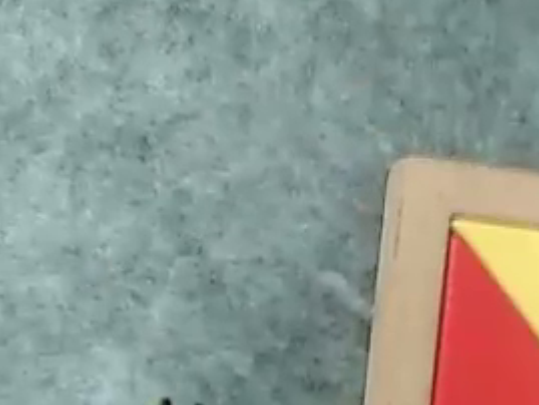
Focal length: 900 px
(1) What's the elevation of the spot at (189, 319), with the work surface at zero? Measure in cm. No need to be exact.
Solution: 0 cm
